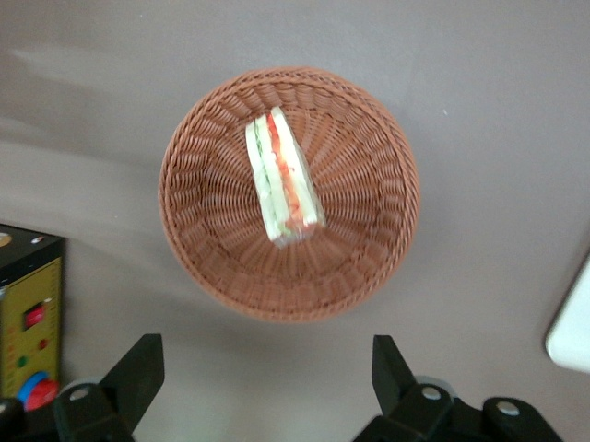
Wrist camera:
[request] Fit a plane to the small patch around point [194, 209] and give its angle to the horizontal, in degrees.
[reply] 47°.
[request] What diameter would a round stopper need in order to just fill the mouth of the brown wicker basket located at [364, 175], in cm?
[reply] 27.4 centimetres.
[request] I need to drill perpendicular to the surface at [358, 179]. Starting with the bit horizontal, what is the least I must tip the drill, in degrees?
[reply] 82°.
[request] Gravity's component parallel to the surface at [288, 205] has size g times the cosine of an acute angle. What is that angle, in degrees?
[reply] 48°.
